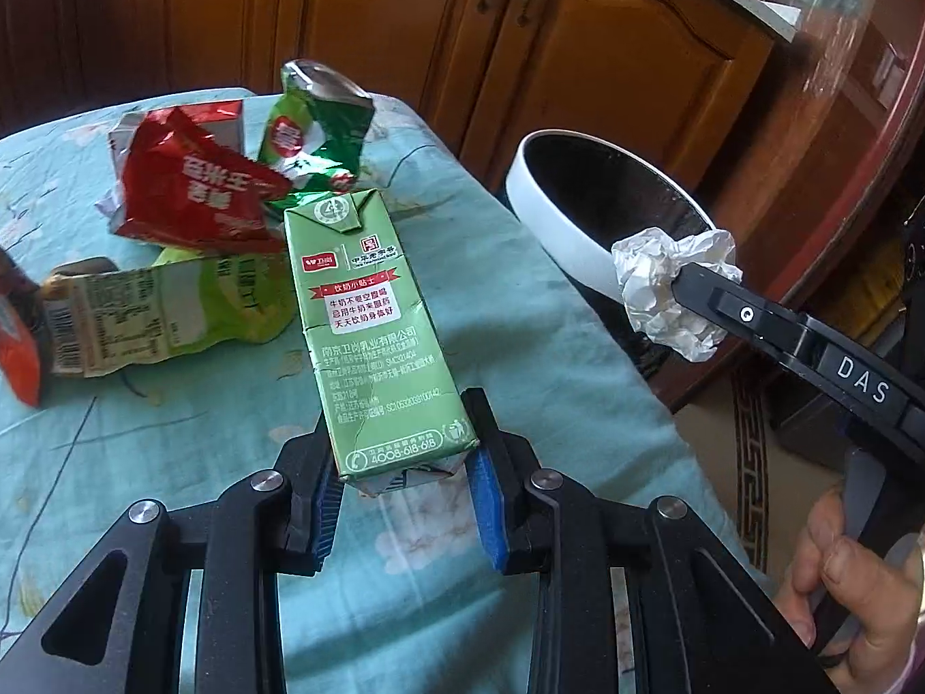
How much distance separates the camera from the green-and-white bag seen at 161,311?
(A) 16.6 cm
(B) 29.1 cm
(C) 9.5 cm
(A) 16.6 cm
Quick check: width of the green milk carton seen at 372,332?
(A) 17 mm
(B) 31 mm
(B) 31 mm
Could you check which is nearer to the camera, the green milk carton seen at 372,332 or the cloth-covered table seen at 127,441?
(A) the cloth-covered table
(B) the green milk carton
(B) the green milk carton
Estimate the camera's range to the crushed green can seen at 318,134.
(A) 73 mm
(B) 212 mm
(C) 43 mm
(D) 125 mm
(B) 212 mm
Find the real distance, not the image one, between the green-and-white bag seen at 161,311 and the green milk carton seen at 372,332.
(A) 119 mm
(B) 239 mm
(A) 119 mm
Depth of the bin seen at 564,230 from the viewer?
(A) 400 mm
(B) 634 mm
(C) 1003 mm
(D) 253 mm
(D) 253 mm
